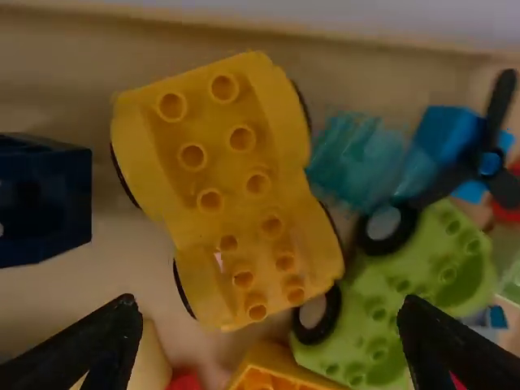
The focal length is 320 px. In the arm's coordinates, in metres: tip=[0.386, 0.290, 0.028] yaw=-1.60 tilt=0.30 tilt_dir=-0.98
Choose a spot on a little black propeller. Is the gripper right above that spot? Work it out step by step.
Little black propeller: pixel (489, 154)
Going straight down, the gripper lands at: (252, 273)
Gap right in the picture ≈ 0.095 m
Gap up in the picture ≈ 0.041 m
Picture right, in the arm's axes = (cos(yaw), sin(yaw)) = (cos(-1.60), sin(-1.60)) = (-0.029, -1.000)
Picture up, in the arm's axes = (-sin(yaw), cos(yaw)) = (1.000, -0.029)
Move = gap right * picture right + gap up * picture up = 0.095 * (-0.029, -1.000) + 0.041 * (1.000, -0.029) = (0.038, -0.096) m
Target = tip + move = (0.386, 0.290) + (0.038, -0.096) = (0.424, 0.194) m
Length of the move = sqrt(0.038^2 + (-0.096)^2) = 0.103 m
Lined up (within 0.02 m)? 0.103 >= 0.02, so no
